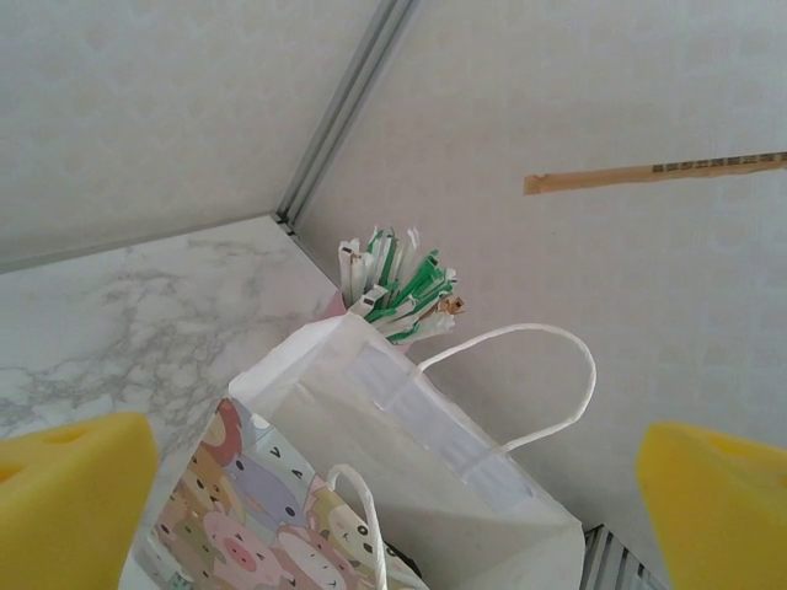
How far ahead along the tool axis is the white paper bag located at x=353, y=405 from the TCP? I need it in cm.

20.6 centimeters.

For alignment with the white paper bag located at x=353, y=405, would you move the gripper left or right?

Left.

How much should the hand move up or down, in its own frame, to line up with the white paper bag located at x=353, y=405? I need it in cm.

Down by 18.1 centimeters.

